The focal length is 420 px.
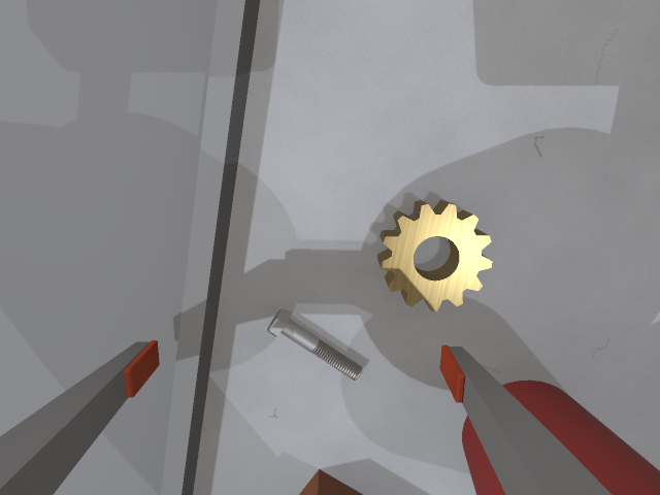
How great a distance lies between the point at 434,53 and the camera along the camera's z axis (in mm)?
132

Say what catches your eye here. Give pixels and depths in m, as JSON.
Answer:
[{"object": "gear", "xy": [447, 274], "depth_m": 0.138}, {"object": "bolt", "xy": [312, 343], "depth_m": 0.147}]

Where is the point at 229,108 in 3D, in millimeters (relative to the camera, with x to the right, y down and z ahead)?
(-29, -40, 120)

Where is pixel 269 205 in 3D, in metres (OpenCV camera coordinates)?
(-0.021, -0.014, 0.144)

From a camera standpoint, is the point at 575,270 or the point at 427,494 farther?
the point at 427,494

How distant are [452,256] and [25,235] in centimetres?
14.8

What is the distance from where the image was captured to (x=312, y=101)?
136 mm

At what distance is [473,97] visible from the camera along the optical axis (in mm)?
135

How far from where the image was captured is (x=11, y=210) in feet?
0.468

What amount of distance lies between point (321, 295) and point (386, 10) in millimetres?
96

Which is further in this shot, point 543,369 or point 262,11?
point 543,369

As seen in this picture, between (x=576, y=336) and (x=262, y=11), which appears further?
(x=576, y=336)

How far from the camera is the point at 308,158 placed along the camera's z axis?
0.140 metres

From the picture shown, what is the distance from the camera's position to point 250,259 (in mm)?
148

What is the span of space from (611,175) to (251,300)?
0.131m

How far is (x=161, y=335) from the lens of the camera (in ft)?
0.499

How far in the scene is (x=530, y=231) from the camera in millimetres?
144

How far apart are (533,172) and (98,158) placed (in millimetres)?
145
